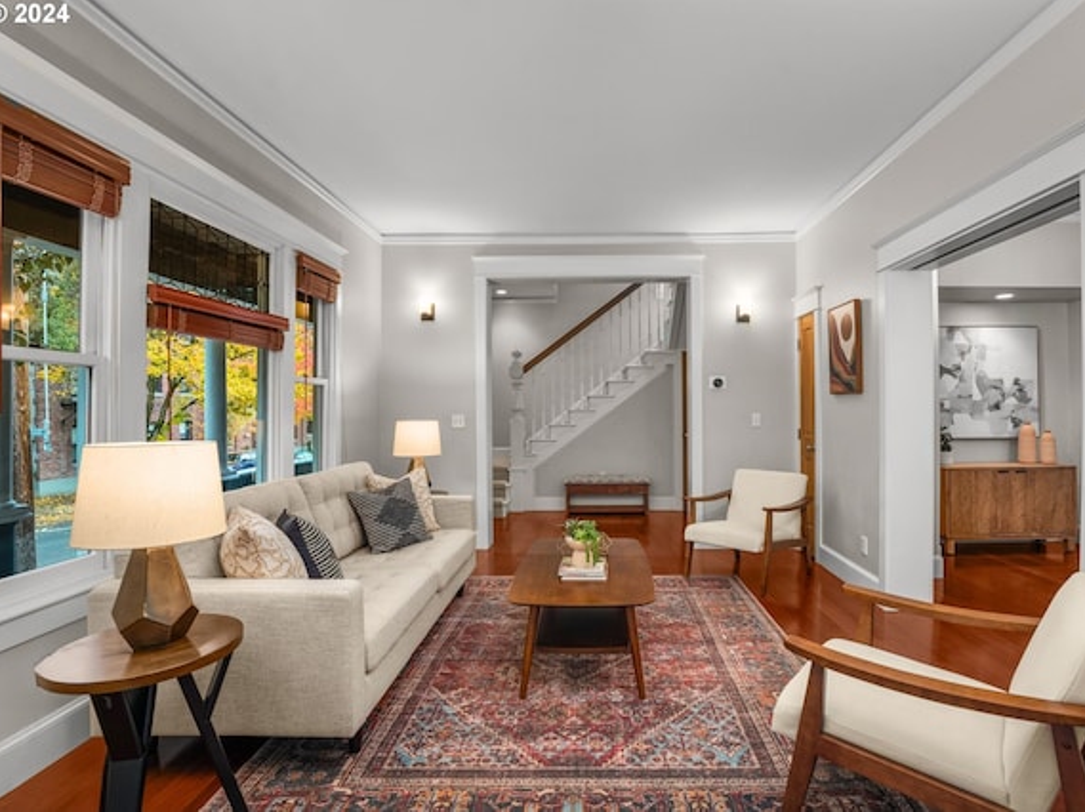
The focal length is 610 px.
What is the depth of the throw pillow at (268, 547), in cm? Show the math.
Edge pixels: (218, 561), (303, 561)
Real span ≈ 33.1 cm
Span in pixels = 303 − 218 = 85 px
Depth = focal length × real span ÷ span in pixels = 610 × 33.1 ÷ 85 = 237.5 cm
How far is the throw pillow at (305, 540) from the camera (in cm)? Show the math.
Edge pixels: (285, 509), (329, 579)
Real span ≈ 35.2 cm
Span in pixels = √((329 − 285)² + (579 − 509)²) = 83 px
Depth = focal length × real span ÷ span in pixels = 610 × 35.2 ÷ 83 = 258.7 cm
